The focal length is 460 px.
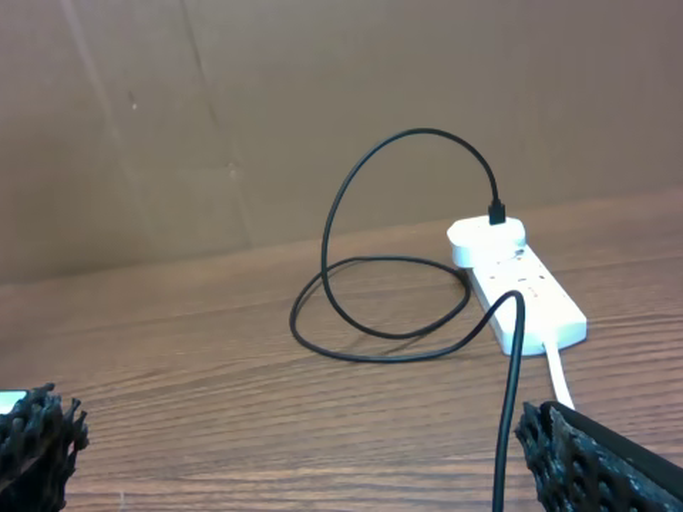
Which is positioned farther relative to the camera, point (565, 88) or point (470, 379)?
point (565, 88)

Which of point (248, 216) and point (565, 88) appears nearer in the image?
point (565, 88)

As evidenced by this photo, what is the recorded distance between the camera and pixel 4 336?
1.770ft

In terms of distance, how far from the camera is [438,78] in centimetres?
54.9

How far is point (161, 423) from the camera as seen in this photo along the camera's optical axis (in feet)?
1.187

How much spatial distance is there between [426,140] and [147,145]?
36.2cm

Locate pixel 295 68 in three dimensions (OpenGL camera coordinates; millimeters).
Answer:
(-56, 224, -547)

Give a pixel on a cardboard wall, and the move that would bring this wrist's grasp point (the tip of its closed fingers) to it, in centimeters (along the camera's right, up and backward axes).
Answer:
(286, 114), offset (-6.2, 21.1, -47.6)

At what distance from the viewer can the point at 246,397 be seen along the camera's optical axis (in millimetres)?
374

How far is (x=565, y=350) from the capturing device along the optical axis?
364mm

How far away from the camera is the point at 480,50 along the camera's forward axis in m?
0.535

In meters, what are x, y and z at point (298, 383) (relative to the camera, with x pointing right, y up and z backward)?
(-0.036, -0.105, -0.380)

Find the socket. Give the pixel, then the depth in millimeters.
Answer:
[525, 289], 401 millimeters

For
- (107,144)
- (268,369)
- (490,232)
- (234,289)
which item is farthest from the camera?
(107,144)

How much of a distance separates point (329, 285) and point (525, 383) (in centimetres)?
23.4

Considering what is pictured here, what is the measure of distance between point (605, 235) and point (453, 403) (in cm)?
29.8

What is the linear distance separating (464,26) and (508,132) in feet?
0.446

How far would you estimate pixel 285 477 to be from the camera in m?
0.301

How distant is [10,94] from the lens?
22.40 inches
